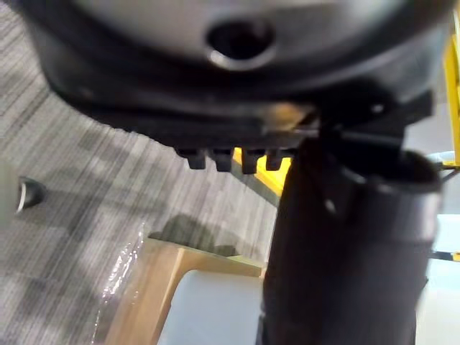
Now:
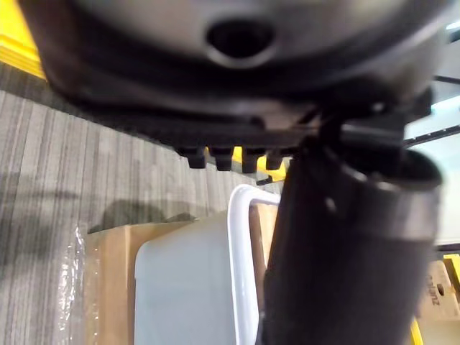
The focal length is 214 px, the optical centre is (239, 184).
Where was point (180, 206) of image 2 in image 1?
[229, 237]
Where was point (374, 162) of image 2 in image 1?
on the gripper
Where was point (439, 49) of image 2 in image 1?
moved
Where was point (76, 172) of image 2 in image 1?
[160, 181]
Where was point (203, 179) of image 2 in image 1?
[258, 216]
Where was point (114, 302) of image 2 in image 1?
[145, 313]
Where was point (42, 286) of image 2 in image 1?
[96, 271]
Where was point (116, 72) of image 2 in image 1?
on the gripper
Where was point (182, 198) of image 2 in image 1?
[234, 229]
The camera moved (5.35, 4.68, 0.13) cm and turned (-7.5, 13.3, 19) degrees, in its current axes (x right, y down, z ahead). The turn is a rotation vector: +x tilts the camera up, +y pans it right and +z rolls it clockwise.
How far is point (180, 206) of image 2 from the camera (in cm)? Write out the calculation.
Match in image 1: (229, 237)
Lens distortion: small
Without the rotation = (229, 237) rotated by (7.5, -13.3, -19) degrees = (193, 218)
Disparity in x = 193 - 180 = 13 px
Pixels from centre = 193 - 239 = -46 px
Depth = (focal length * move right - pixels from centre * move ahead) / disparity = (214 * 5.35 - (-46) * 0.13) / 13 = (1144.9 - (-5.98)) / 13 = 1150.88 / 13 = 88.5 cm
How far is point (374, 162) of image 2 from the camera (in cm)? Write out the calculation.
Match in image 1: it moves with the camera, so can't triangulate
Depth by eye: about 4.9 cm
